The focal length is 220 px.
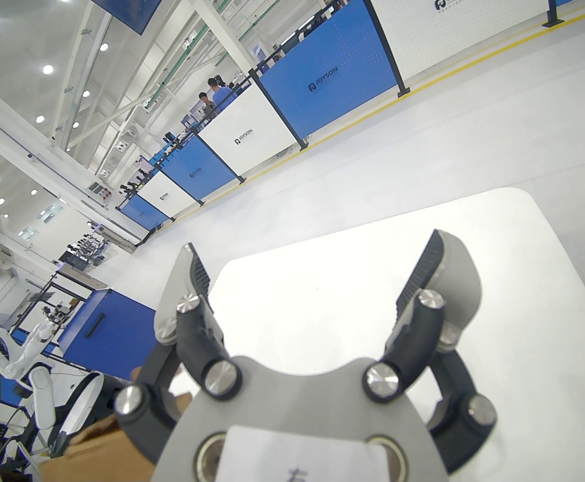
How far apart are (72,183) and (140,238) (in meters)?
2.033

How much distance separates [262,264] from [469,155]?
60.25 inches

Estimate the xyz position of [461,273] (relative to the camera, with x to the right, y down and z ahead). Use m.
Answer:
(0.055, 0.016, 0.075)

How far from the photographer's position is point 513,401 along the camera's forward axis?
25.9cm

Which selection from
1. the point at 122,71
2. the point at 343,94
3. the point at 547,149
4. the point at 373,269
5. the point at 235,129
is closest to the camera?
the point at 373,269

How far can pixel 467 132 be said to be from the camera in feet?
5.177

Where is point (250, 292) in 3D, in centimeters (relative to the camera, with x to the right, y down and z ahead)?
(-16.7, 21.2, 71.4)

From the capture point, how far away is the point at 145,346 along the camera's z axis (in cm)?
127.3

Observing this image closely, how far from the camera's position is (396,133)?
2135 millimetres

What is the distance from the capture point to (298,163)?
3.178 meters

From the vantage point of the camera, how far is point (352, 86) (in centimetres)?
263.3

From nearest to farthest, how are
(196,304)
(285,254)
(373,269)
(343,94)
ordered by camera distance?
(196,304) → (373,269) → (285,254) → (343,94)

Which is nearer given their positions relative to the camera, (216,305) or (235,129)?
(216,305)

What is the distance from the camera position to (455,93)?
1.982 metres

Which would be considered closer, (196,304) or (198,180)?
(196,304)

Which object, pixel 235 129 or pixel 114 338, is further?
pixel 235 129

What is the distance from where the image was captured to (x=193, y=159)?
397.6 cm

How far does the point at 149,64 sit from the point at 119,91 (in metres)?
1.025

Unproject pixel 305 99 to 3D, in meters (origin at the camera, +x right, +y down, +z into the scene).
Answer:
(0.040, -1.695, 2.855)

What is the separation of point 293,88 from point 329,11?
83.7 cm

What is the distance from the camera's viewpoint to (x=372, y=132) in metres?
2.458

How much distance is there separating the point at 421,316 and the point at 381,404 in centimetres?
2.9

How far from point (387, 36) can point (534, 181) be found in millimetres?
2069
